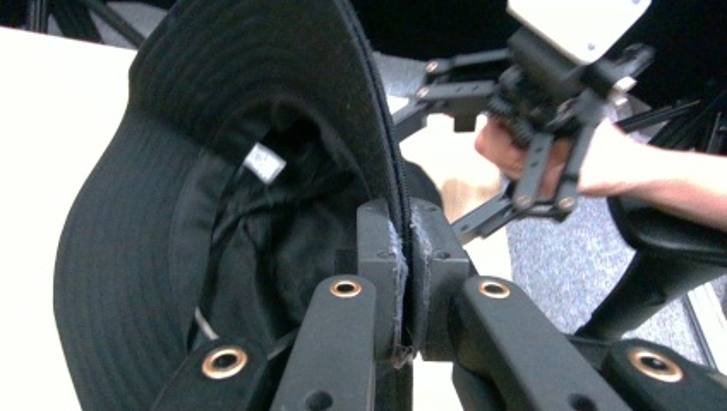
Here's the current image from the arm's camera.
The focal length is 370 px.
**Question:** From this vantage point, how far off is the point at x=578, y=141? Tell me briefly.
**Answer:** It's 21.1 centimeters away.

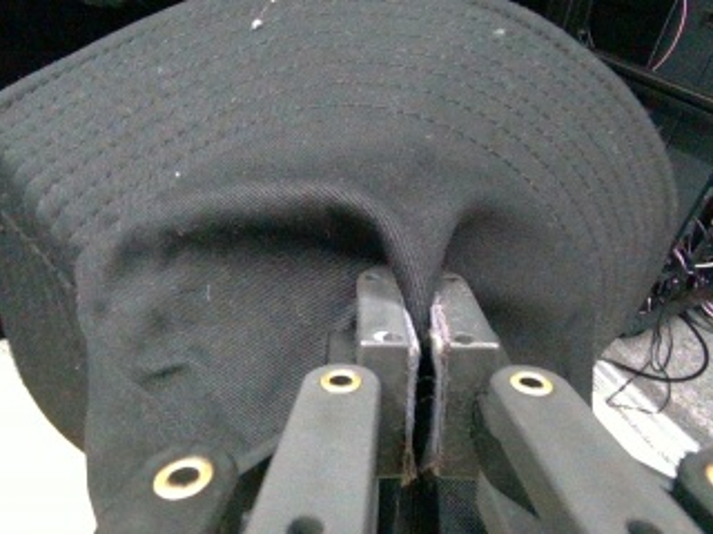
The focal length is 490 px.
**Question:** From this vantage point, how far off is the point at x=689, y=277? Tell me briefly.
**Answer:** It's 142.6 centimeters away.

